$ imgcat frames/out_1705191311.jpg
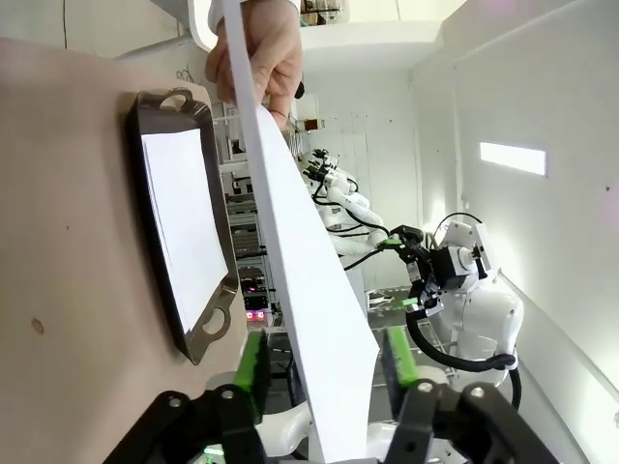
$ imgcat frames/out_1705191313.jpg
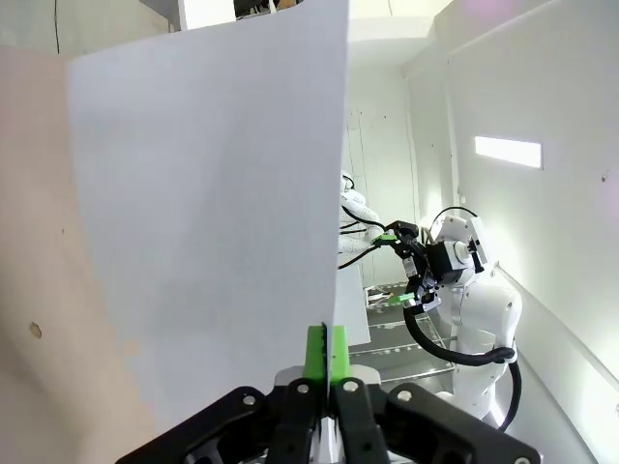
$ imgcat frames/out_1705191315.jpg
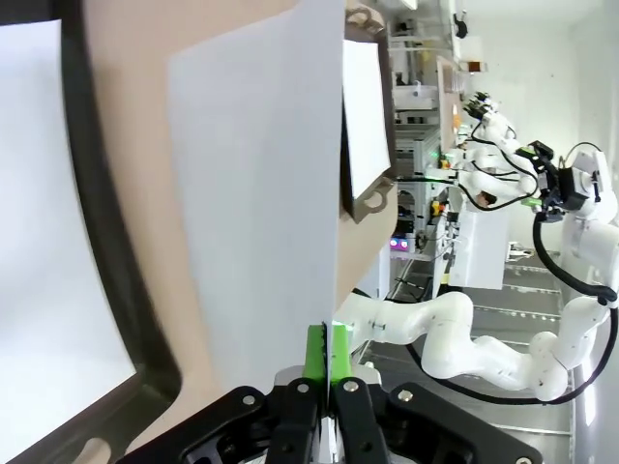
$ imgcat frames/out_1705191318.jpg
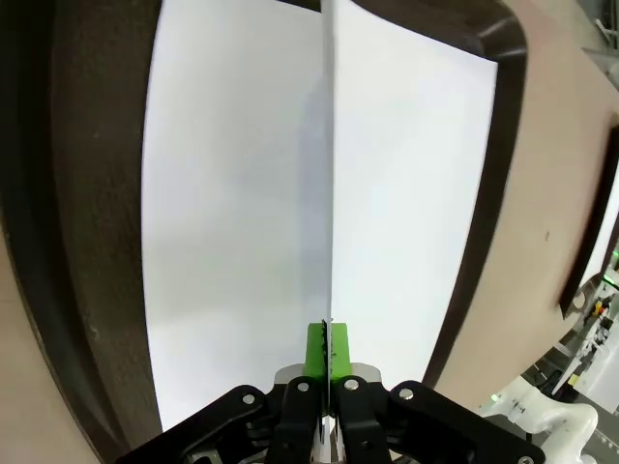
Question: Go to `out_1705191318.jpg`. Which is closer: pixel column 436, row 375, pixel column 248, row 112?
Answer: pixel column 248, row 112

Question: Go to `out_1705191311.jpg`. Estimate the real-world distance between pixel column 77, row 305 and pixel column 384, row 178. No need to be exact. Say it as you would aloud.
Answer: four hundred ninety centimetres

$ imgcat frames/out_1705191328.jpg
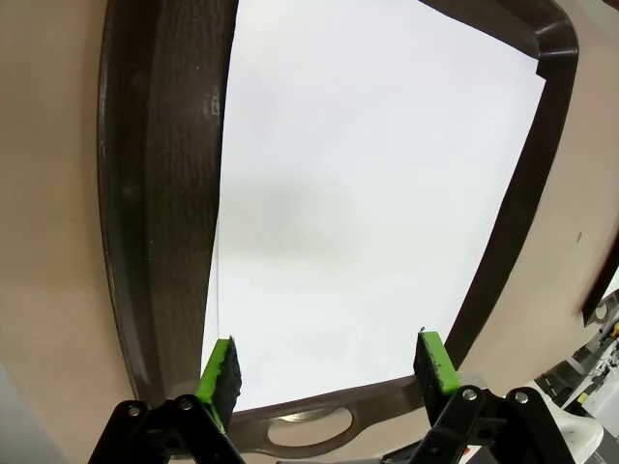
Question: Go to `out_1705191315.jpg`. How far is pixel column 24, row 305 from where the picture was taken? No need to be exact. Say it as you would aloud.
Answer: eighteen centimetres

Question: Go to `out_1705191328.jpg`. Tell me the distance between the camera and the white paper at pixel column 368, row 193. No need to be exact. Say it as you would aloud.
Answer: twenty centimetres

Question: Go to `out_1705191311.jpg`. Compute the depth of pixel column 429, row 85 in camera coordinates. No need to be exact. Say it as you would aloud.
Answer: three hundred eighty-five centimetres

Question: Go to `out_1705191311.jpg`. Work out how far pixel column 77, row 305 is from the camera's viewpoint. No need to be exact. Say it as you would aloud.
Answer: twenty-eight centimetres

